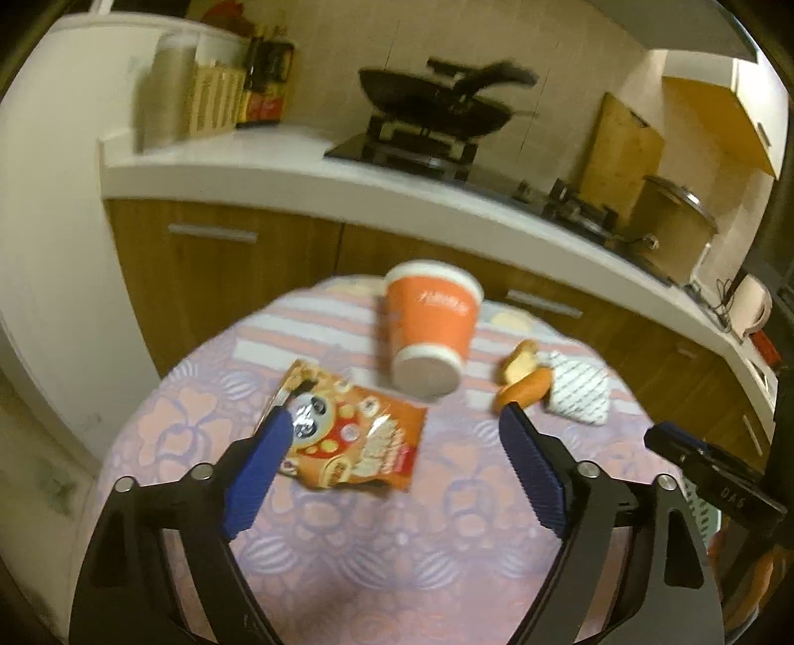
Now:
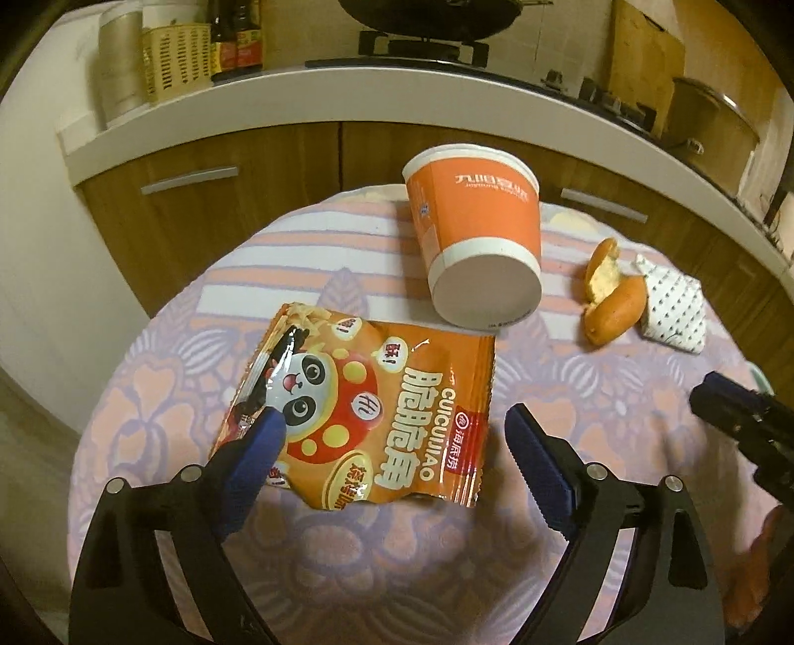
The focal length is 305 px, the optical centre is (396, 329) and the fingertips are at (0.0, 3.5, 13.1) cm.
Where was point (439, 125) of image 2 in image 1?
[418, 233]
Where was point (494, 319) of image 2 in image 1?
[433, 391]
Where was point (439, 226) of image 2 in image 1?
[404, 329]
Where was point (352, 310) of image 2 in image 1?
[342, 374]
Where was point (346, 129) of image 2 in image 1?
[347, 226]
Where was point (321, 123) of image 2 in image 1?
[329, 216]
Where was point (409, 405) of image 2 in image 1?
[376, 435]
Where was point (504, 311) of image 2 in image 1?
[438, 389]
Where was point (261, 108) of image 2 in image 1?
[284, 194]
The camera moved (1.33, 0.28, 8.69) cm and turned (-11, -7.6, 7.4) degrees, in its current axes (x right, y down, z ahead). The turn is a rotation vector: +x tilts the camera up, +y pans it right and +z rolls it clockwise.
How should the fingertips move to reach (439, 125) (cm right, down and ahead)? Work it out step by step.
In image 1: (418, 233)
Lens distortion: too large to triangulate
Depth by eye: about 21.9 cm
Right of the camera: about 3.7 cm
Down from the camera: about -17.6 cm
From the fingertips = (right, down, depth) - fingertips = (3.7, -17.6, 21.9) - (0.0, 3.5, 13.1) = (3.7, -21.1, 8.8) cm
Between the fingers? no
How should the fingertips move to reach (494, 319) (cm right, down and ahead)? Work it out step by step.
In image 1: (433, 391)
Lens distortion: too large to triangulate
Depth by eye: about 14.2 cm
Right of the camera = (x - centre x) * depth / focal length = (494 - 396) * 14.2 / 305 = 4.6 cm
Down from the camera = (y - centre y) * depth / focal length = (319 - 329) * 14.2 / 305 = -0.5 cm
From the fingertips = (right, down, depth) - fingertips = (4.6, -0.5, 14.2) - (0.0, 3.5, 13.1) = (4.6, -4.0, 1.1) cm
Between the fingers? no
